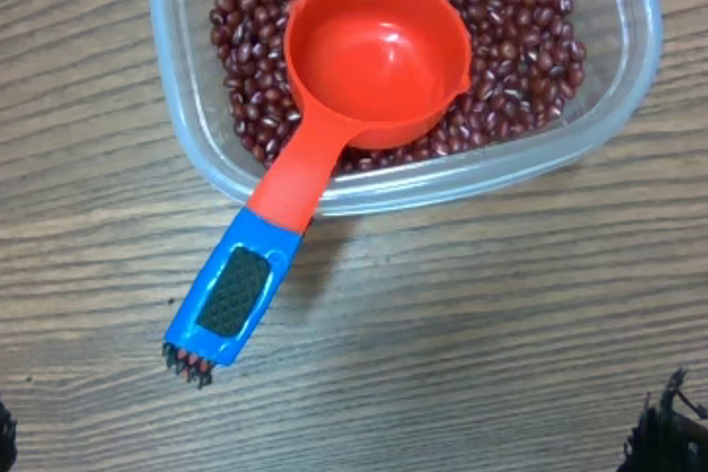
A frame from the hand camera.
**Give the two-axis move, ignoring depth, that centers the gripper on the red scoop at (370,61). Use centimeters.**
Translate 1.6 centimetres to the right and 2.0 centimetres up.

**Forward distance along the approach axis, fingertips to the red scoop at (370,61) in centimeters?**
Approximately 16.9 centimetres.

